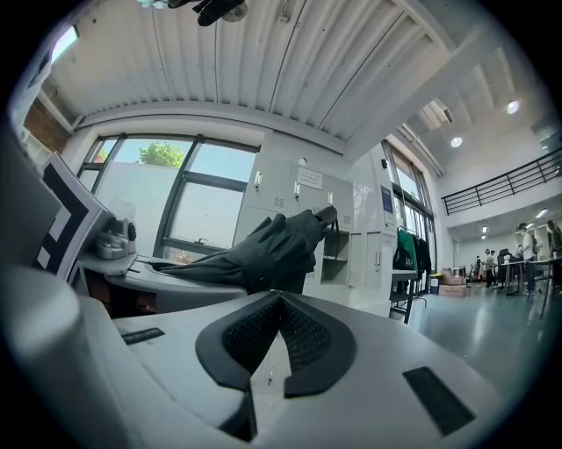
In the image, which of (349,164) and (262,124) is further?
(349,164)

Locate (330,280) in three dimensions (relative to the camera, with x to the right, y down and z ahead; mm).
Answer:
(468, 537, 1155)

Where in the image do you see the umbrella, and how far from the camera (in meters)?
(264, 249), 0.143 meters

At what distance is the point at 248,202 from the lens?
0.82 m

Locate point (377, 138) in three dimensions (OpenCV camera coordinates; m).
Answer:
(1.195, -1.056, 1.269)

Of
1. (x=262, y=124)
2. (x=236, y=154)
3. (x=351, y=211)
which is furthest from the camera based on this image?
(x=236, y=154)

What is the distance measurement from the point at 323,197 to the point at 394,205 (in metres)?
1.93

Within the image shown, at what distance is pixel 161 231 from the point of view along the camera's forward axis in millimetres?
1153

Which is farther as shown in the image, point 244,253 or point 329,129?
point 329,129

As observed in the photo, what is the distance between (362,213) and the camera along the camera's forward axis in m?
1.19

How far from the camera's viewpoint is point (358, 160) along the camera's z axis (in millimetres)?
1867

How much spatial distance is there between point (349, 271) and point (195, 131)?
8.091 feet

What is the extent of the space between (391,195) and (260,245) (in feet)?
8.98

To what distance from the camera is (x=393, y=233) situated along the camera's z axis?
1757mm

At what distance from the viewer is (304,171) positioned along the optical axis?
3.231ft

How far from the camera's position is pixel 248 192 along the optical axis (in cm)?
83.7

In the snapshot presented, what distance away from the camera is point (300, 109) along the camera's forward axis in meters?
1.36

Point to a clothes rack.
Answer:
(407, 254)

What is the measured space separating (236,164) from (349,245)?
1597mm
